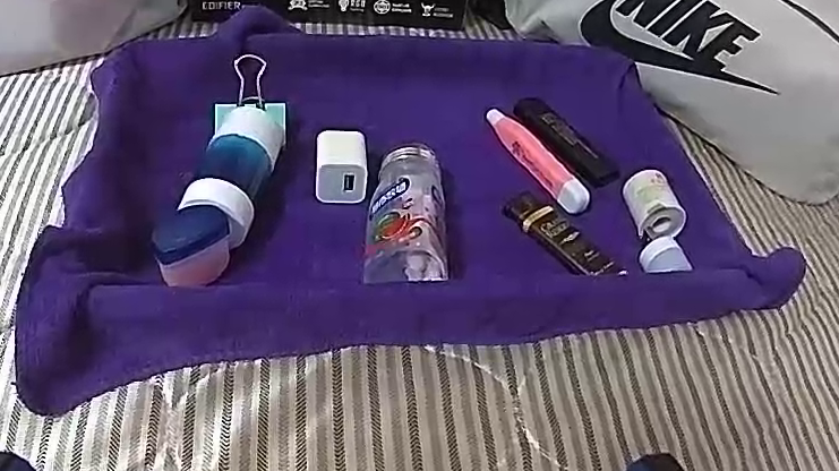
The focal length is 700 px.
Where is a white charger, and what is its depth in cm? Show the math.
Pixel: (343, 167)
Endpoints: (340, 204), (344, 130)
Span in the image = sqrt((344 - 340)^2 + (204 - 130)^2) = 74 px
True span ≈ 4.0 cm
Distance from the camera = focal length * true span / span in the image = 700 * 4.0 / 74 = 37.8 cm
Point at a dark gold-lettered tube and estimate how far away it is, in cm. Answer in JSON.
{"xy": [564, 237], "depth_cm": 35.0}
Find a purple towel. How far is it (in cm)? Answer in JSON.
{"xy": [397, 319], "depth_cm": 30.2}
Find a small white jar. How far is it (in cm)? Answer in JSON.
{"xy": [652, 203], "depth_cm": 35.0}
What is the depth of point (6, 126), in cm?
41.6
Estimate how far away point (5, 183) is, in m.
0.380
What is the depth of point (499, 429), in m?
0.290
